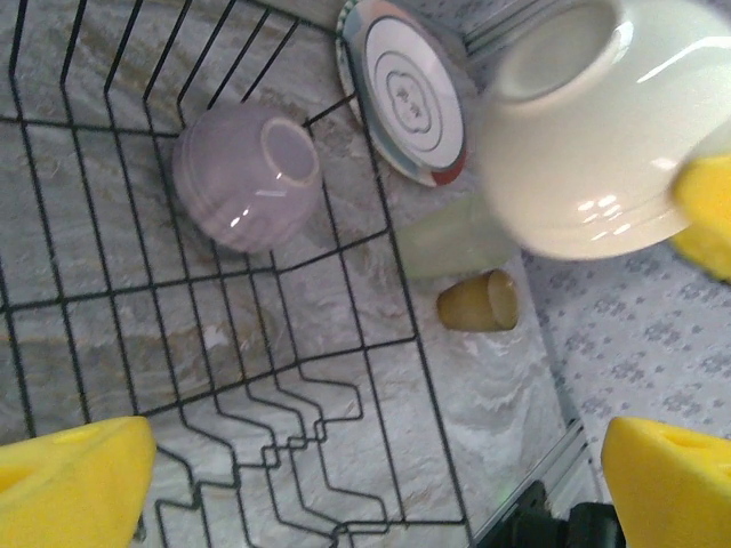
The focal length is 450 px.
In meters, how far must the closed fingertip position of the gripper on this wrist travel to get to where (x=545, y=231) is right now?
0.12

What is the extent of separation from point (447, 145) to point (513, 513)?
1.607ft

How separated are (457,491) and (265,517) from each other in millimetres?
147

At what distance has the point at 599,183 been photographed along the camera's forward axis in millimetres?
158

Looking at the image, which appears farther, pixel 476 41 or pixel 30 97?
pixel 476 41

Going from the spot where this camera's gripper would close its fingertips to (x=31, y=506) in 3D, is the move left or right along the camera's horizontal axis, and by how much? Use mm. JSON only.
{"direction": "left", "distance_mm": 49}

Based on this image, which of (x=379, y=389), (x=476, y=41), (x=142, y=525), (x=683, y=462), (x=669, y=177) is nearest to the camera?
(x=683, y=462)

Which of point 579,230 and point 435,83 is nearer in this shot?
point 579,230

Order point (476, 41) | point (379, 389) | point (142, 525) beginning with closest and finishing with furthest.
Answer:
point (142, 525) → point (379, 389) → point (476, 41)

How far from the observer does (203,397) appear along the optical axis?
324 millimetres

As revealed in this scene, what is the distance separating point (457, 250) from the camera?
17.92 inches

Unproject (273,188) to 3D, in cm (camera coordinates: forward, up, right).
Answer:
(30.5, 5.8, -6.6)

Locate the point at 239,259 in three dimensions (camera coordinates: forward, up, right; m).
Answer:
(0.371, 0.012, -0.109)

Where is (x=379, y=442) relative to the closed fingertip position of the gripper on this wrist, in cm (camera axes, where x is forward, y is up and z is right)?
(34.8, -13.0, 0.7)

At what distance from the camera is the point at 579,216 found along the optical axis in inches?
6.63

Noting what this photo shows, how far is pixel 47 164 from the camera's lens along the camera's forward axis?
28.4 centimetres

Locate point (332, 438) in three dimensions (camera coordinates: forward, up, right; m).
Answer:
(0.400, -0.147, -0.034)

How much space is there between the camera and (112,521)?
0.08 meters

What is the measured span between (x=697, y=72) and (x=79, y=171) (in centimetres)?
33.7

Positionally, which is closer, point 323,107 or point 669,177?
point 669,177

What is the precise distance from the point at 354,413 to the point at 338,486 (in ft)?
0.21

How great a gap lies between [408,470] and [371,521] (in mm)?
68

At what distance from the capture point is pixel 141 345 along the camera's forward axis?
302 millimetres

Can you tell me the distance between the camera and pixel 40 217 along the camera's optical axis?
27.5 cm

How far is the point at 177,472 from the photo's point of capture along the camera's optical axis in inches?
11.84

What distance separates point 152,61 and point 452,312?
395 mm

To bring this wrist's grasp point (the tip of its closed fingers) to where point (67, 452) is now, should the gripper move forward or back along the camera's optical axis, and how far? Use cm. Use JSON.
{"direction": "back", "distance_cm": 1.9}
